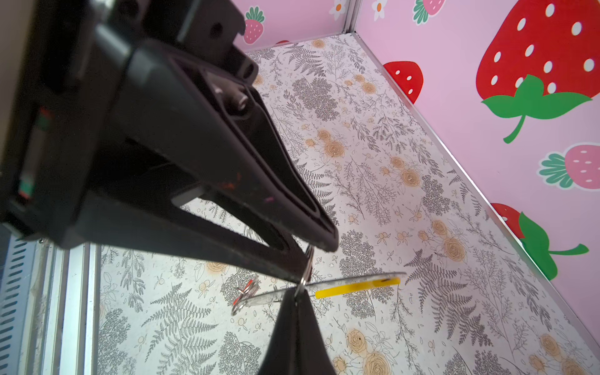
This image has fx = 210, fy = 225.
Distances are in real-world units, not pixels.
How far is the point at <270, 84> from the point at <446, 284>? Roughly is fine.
~22 in
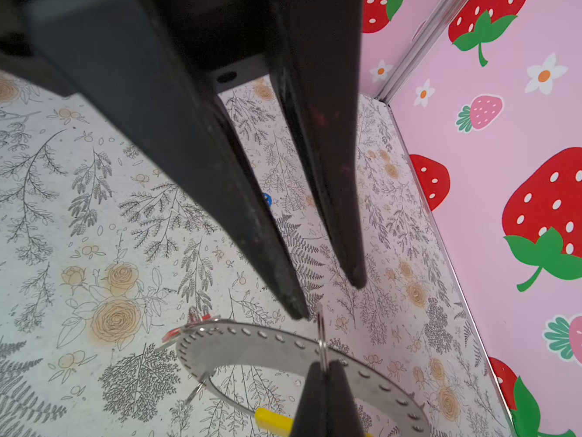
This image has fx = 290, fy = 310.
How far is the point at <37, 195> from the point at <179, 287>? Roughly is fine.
~7 in
